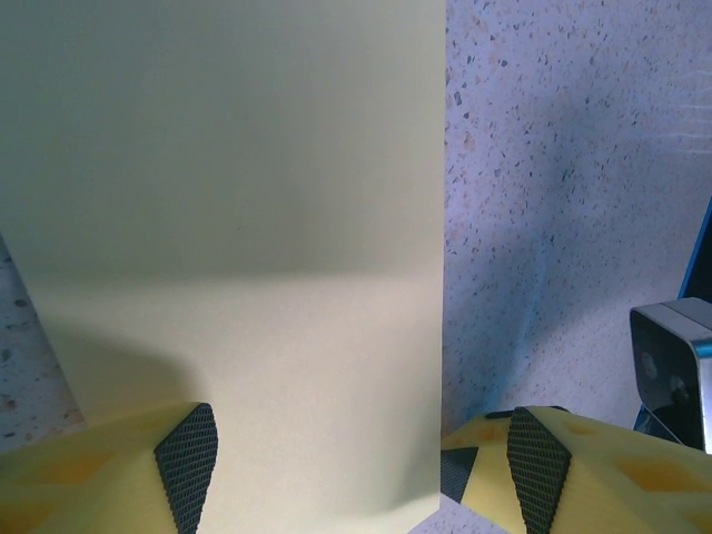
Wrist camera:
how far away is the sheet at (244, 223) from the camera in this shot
10.1 cm

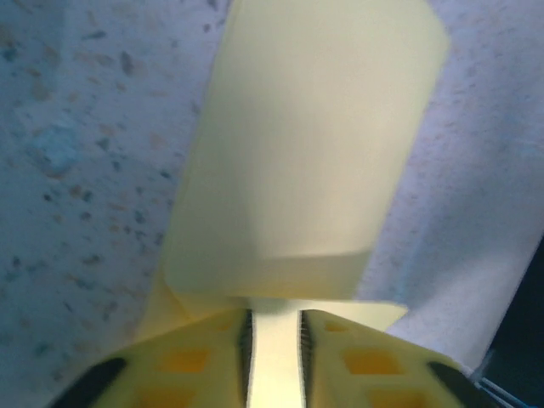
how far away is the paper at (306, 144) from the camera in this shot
9.6 cm

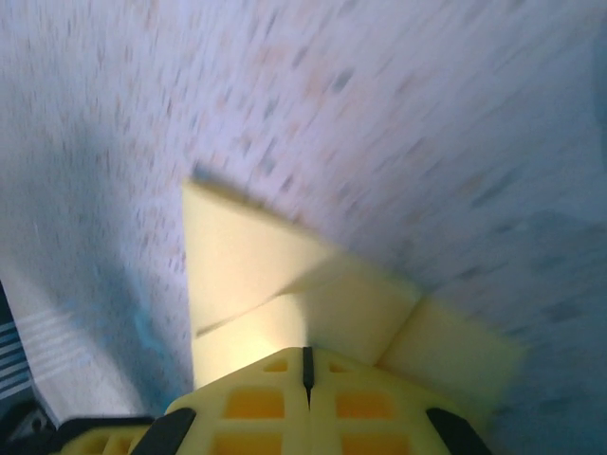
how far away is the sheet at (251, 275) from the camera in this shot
10.3 cm

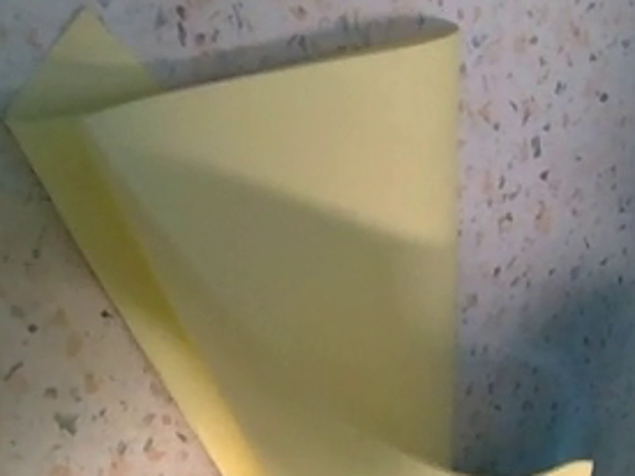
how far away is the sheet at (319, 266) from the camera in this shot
12.8 cm

